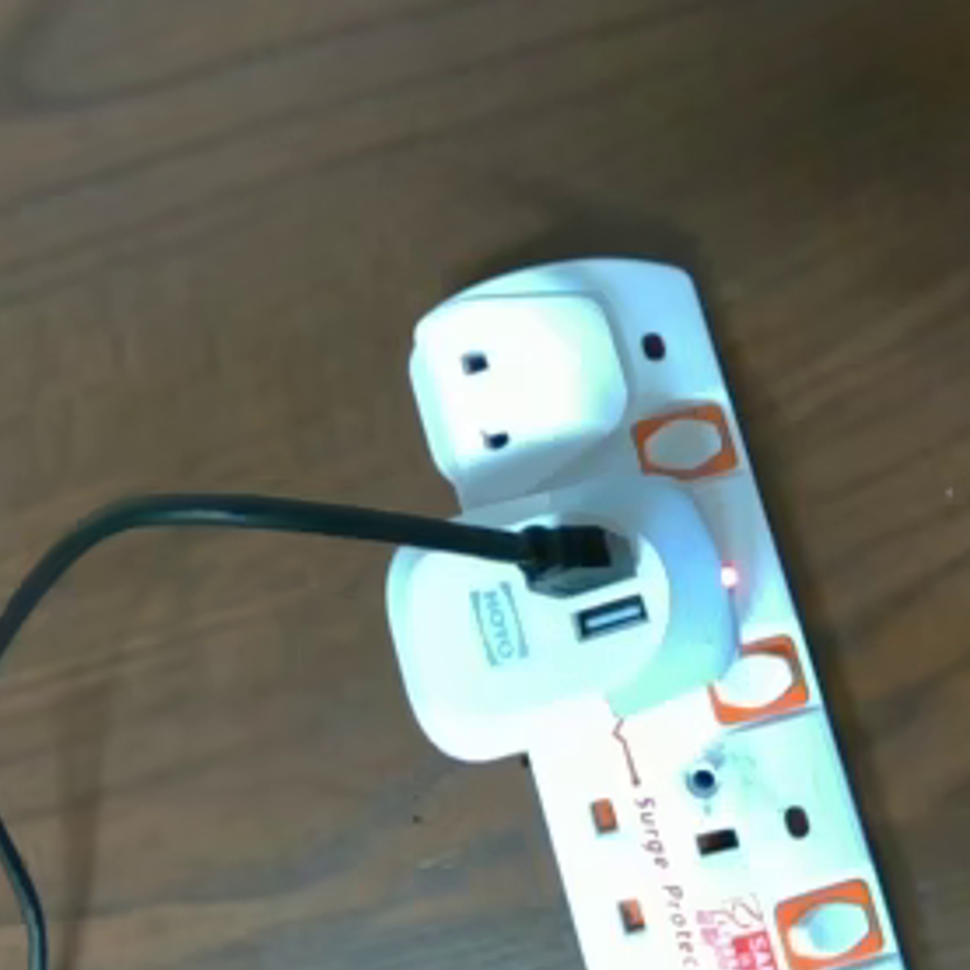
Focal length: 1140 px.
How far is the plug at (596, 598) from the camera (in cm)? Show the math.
Physical span ≈ 6.8 cm
Edge pixels: (402, 663), (721, 557)
Span in the image = √((721 − 402)² + (663 − 557)²) = 336 px
Depth = focal length × physical span / span in the image = 1140 × 6.8 / 336 = 23.1 cm
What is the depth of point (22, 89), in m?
0.34
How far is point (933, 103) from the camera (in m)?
0.28
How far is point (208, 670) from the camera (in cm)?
31.1
